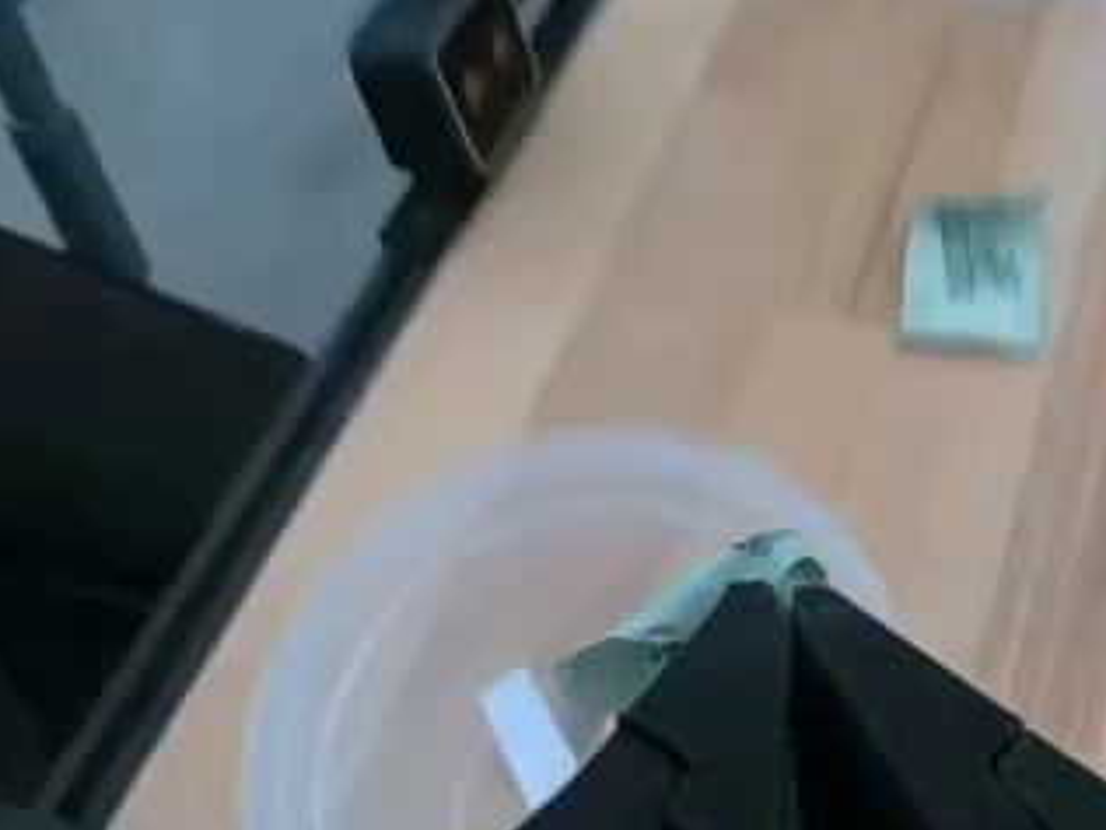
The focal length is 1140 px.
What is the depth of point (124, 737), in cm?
24.5
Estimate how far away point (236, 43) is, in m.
1.77
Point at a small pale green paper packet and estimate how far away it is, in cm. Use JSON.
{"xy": [978, 292], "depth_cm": 28.0}
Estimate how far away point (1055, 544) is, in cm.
24.2
